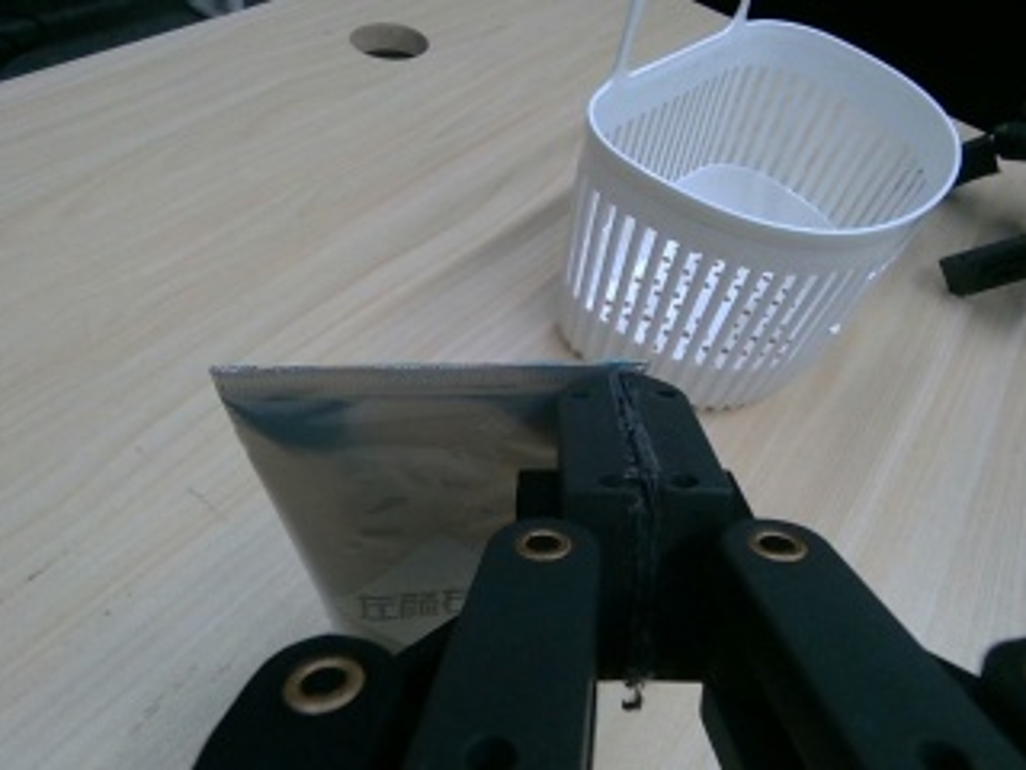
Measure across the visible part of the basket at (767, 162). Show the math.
True size ≈ 10.9 cm
Opposite edges: (586, 146), (882, 269)
Size in pixels = √((882 - 586)² + (269 - 146)²) = 321 px
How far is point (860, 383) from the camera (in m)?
0.318
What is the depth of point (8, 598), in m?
0.203
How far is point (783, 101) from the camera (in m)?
0.325
